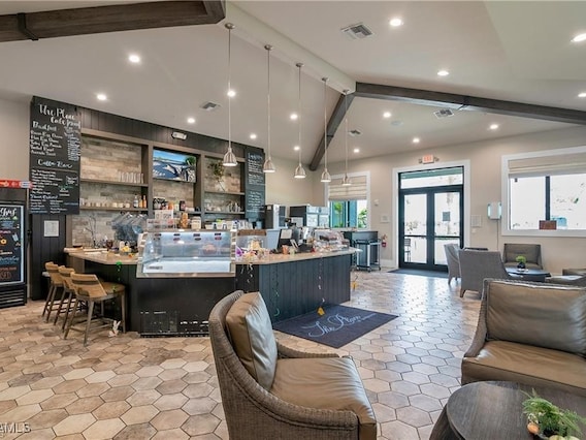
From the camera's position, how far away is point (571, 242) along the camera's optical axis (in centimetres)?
701

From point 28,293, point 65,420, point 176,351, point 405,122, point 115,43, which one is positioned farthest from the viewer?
point 405,122

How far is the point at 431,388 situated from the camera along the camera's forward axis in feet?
8.79

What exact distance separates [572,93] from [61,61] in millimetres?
8145

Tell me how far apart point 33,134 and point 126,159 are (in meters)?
1.62

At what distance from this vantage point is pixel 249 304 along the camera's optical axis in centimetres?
181

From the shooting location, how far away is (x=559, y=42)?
10.9 feet

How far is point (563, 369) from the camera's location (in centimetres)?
203

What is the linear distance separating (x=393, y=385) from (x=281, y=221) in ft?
23.0

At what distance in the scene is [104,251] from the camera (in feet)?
16.6

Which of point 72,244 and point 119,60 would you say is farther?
point 72,244

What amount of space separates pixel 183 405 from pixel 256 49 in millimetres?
4884

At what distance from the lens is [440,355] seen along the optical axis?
3.34m

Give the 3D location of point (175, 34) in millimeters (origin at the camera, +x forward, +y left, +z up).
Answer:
(4533, 1667, 2633)

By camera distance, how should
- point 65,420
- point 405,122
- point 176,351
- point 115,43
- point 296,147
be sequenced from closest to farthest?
point 65,420 → point 176,351 → point 115,43 → point 405,122 → point 296,147

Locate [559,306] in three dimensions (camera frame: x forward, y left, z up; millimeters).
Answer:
(2336, -1923, -621)

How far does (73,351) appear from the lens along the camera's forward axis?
133 inches

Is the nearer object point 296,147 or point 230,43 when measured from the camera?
point 230,43

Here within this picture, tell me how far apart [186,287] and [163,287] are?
0.27 meters

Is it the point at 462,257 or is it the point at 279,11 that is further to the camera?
the point at 462,257

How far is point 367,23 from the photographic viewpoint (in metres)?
3.89

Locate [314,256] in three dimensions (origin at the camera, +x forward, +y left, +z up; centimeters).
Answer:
(477, -31, -55)

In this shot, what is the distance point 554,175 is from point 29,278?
1085 cm
